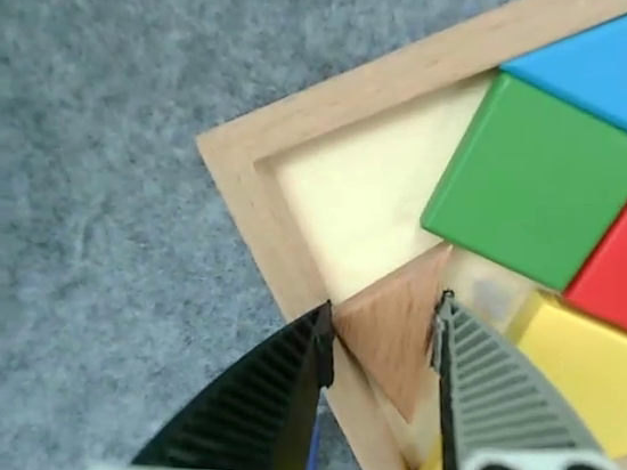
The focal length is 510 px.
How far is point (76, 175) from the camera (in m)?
0.12
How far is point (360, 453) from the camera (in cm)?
13.9
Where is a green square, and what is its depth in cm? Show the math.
Position in the image: (538, 178)
Edge pixels: (500, 263), (577, 109)
Size in the image = sqrt((577 - 500)^2 + (263 - 109)^2) = 172 px
True size: about 3.5 cm
Distance from the camera = focal length * true size / size in the image = 510 * 3.5 / 172 = 10.4 cm
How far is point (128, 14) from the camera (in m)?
0.11
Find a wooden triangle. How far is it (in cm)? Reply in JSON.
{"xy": [383, 323], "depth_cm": 12.2}
